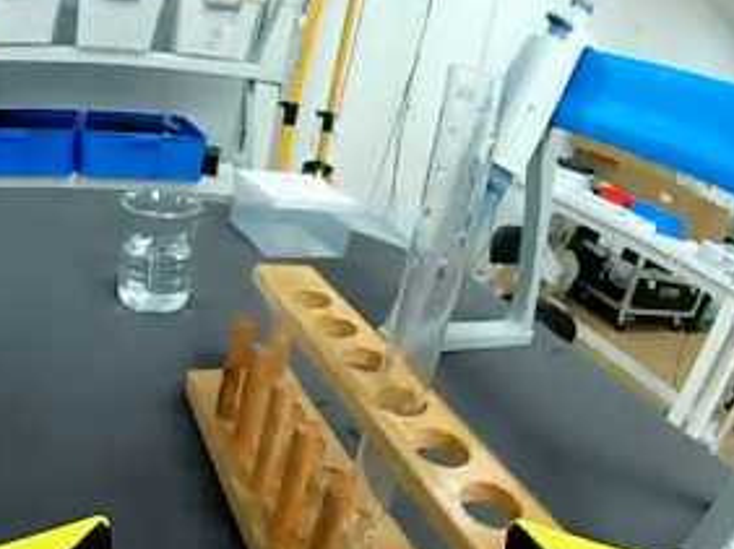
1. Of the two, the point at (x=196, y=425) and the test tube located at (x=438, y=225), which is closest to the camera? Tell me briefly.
The test tube located at (x=438, y=225).
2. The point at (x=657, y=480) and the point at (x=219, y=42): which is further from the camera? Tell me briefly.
the point at (x=219, y=42)
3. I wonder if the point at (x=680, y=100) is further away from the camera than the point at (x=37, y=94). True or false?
False.
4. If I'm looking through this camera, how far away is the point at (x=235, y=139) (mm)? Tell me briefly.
Roughly 2329 millimeters.
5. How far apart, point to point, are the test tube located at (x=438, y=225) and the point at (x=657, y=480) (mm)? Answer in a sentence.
My estimate is 296 millimeters.
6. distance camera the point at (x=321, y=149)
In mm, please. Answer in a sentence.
The camera is 2110 millimeters from the point at (x=321, y=149).
